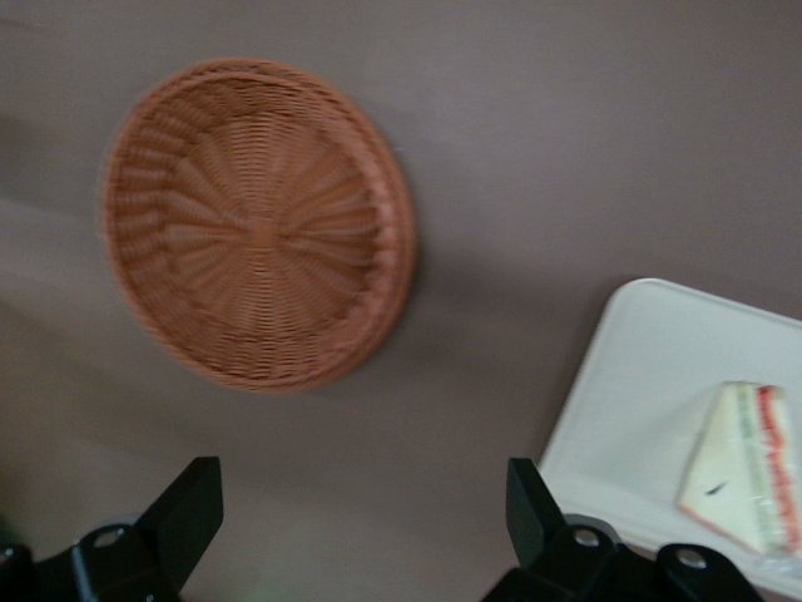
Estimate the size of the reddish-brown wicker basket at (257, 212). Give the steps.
Actual size ~ 28.9 cm
Opposite edges: (182, 72), (334, 377)
Size in pixels = sqrt((334 - 182)**2 + (377 - 72)**2) = 341 px
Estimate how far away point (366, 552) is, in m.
0.564
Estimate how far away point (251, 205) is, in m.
0.461
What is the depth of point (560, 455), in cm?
49.4
